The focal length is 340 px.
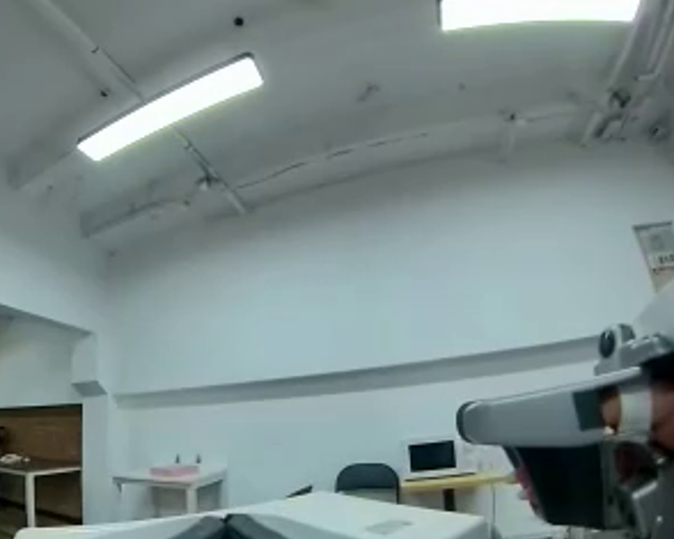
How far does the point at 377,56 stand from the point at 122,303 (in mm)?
3119

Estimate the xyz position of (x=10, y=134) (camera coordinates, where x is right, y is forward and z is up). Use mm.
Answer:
(-2437, 1964, 1268)

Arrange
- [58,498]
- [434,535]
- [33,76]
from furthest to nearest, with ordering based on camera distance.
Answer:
[58,498] > [33,76] > [434,535]

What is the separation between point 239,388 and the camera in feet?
8.87

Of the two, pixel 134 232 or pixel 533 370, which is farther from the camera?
pixel 134 232

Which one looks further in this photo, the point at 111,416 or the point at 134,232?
the point at 134,232

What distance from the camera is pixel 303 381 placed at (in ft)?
8.75

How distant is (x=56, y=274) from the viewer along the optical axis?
2519mm

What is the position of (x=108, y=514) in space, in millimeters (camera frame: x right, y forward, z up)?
(-2033, 2207, -2283)

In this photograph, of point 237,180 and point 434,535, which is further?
point 237,180

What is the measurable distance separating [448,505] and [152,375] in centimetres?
265.3

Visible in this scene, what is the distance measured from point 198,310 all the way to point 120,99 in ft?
6.09

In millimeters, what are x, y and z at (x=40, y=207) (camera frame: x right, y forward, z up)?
(-2647, 2482, 734)

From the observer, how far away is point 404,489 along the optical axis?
1811 millimetres

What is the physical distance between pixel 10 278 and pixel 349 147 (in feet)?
9.57

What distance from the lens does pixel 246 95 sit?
7.951ft

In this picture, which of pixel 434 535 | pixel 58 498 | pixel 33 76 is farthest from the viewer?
pixel 58 498

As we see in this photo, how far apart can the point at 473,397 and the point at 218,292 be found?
224.4 centimetres

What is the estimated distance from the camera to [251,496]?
2.34 m

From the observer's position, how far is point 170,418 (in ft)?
8.71

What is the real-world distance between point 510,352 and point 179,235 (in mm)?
3068

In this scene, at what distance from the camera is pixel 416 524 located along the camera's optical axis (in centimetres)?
28.5

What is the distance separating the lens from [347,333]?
8.859 feet
